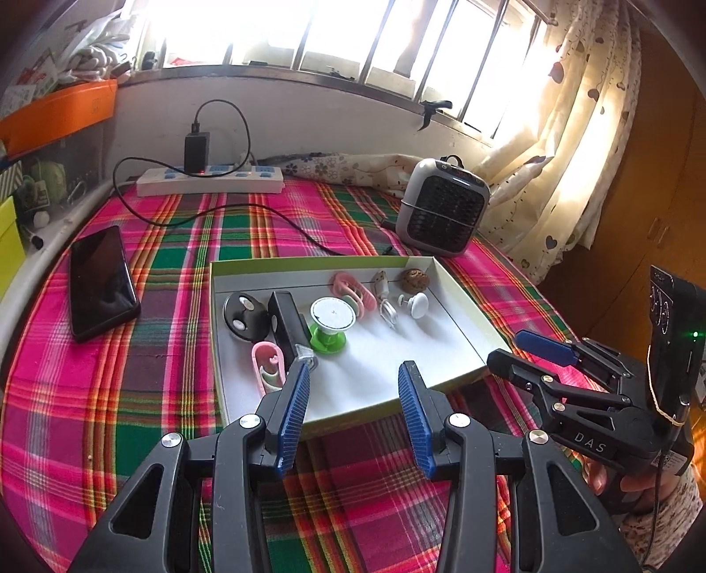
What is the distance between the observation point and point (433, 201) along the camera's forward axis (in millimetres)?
338

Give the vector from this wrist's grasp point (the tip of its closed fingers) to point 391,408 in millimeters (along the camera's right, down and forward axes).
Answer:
(25, 36, 36)

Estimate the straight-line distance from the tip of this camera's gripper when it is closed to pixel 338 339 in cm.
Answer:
8.8

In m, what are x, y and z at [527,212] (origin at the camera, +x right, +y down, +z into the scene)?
(0.532, -0.266, 0.675)

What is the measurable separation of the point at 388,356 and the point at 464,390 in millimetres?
77

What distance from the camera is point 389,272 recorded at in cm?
28.8

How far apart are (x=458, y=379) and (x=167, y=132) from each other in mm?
602

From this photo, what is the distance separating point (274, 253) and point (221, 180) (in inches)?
7.62

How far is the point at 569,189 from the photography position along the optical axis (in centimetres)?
62.9

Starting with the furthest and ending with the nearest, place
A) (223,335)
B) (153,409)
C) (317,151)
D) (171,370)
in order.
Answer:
(317,151) > (223,335) > (171,370) > (153,409)

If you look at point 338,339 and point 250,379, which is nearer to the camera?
point 250,379

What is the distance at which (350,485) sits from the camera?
0.460ft

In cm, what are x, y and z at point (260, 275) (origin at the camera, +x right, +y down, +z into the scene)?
(-8.1, -2.2, 22.8)

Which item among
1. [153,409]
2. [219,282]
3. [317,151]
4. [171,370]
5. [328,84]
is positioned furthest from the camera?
[317,151]

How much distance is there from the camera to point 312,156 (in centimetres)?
48.2

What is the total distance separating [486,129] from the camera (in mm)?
574

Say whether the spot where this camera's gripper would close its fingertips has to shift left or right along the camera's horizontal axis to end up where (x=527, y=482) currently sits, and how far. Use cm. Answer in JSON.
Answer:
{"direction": "right", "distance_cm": 4.8}

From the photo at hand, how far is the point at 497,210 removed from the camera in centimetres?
73.6

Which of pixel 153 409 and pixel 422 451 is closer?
pixel 422 451

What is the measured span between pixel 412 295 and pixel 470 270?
157 mm

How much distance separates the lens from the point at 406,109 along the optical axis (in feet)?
1.589

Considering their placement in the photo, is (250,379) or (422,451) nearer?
(422,451)

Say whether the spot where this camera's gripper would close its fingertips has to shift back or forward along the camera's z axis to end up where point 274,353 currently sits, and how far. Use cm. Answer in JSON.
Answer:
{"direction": "forward", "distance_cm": 4.9}

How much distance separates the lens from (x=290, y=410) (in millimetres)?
85

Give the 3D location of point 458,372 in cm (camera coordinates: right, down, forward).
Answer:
(9.8, 6.7, 23.3)

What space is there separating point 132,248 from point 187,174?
16.8 cm

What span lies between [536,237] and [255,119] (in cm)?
92.4
